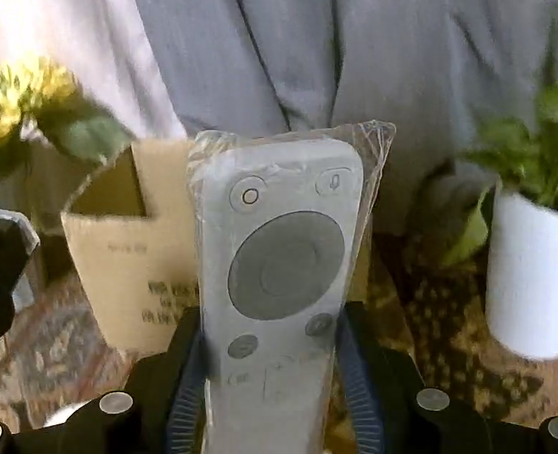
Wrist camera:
What's the distance to the spot at x=348, y=146 from the camera position?
=> 9.5 cm
From the camera, how far is the spot at x=533, y=20?
=> 31.4 cm
Estimate the extra distance from the camera to the spot at x=77, y=335 compared with the spot at x=18, y=450.
=> 34.0 cm
Compare the spot at x=103, y=25 with the spot at x=442, y=5: which one is closer to the camera?
=> the spot at x=442, y=5
What's the z-distance of the spot at x=23, y=185 from the camera?
=> 38.7 cm
Between the spot at x=23, y=185 and the spot at x=103, y=25, what's the distance?
=> 19.3 cm
Kindly provide the distance between the spot at x=18, y=450 and the spot at x=77, y=335.
=> 37.9 cm
Not the pixel distance, the real one: how far is the spot at x=533, y=20 from the spot at x=348, y=146?
=> 34.2 cm
